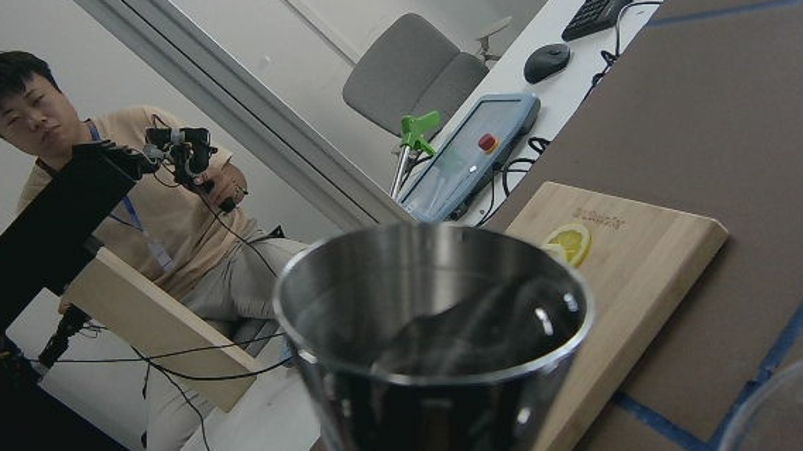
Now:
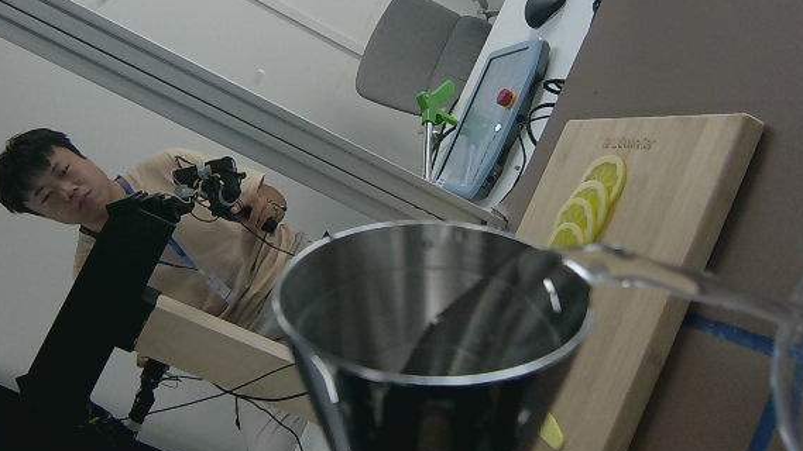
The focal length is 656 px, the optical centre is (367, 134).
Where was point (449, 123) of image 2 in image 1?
[426, 151]
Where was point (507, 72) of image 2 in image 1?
[494, 118]
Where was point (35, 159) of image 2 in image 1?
[12, 81]
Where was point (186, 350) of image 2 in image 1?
[115, 307]
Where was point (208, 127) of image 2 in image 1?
[203, 99]
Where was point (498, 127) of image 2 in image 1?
[473, 168]
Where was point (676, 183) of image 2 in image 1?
[634, 268]
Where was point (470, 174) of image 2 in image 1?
[435, 205]
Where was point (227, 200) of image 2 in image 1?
[193, 171]
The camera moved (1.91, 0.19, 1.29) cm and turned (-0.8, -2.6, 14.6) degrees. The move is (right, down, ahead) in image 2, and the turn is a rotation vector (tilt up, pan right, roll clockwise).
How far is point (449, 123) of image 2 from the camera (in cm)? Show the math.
Same point in image 1: (426, 151)
Lens distortion: small
With the camera's turn undone = (426, 151) rotated by (0.8, 2.6, -14.6) degrees = (457, 123)
Parallax in x = 457 - 449 = 8 px, too small to triangulate
Depth by eye ~ 132.6 cm
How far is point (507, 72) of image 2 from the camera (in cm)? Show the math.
Same point in image 1: (494, 118)
Lens distortion: small
With the camera's turn undone = (494, 118) rotated by (0.8, 2.6, -14.6) degrees = (516, 73)
Parallax in x = 516 - 507 = 9 px, too small to triangulate
Depth by eye ~ 115.9 cm
